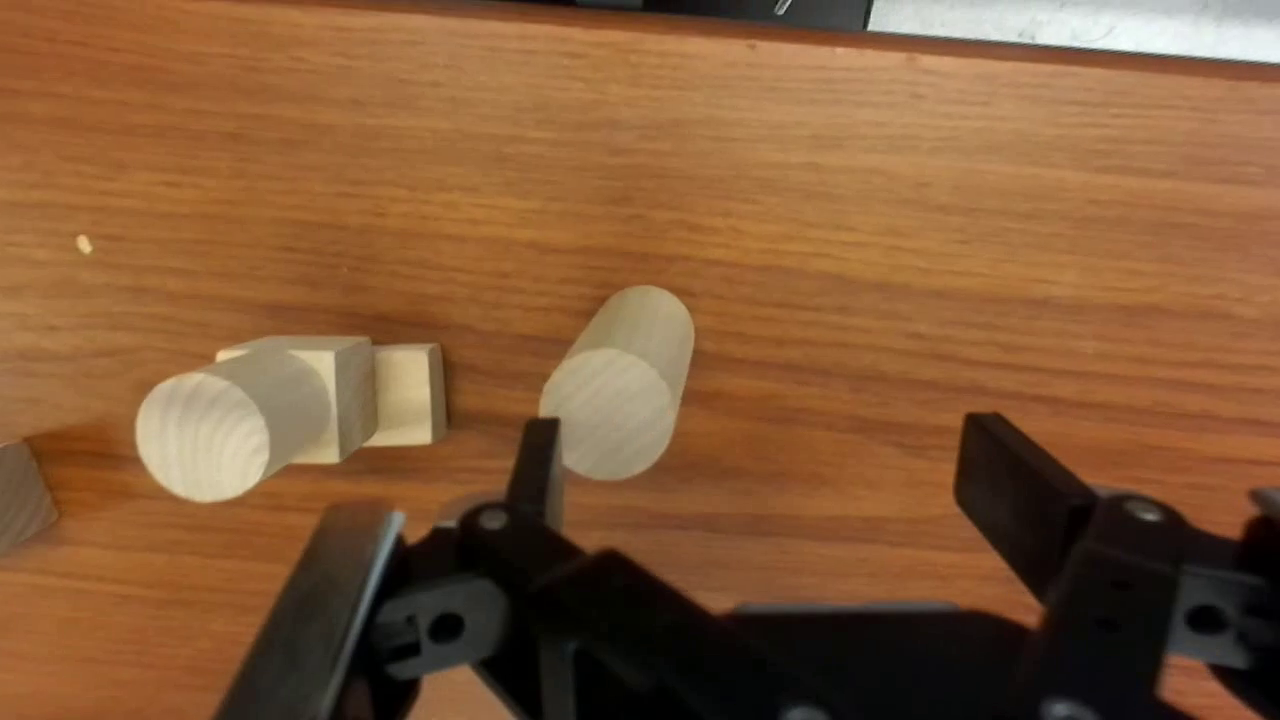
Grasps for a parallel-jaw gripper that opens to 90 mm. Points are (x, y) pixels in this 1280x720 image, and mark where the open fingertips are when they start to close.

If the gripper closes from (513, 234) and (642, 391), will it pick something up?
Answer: No

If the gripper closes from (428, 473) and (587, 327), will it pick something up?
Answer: No

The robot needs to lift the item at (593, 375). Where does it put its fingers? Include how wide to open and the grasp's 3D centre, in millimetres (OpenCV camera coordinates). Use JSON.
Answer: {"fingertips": [[558, 300], [699, 440]], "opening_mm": 56, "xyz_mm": [-4, 2, 204]}

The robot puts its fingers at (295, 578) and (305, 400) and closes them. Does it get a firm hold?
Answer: No

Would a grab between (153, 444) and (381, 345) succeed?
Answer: Yes

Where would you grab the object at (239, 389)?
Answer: [[303, 501], [317, 314]]

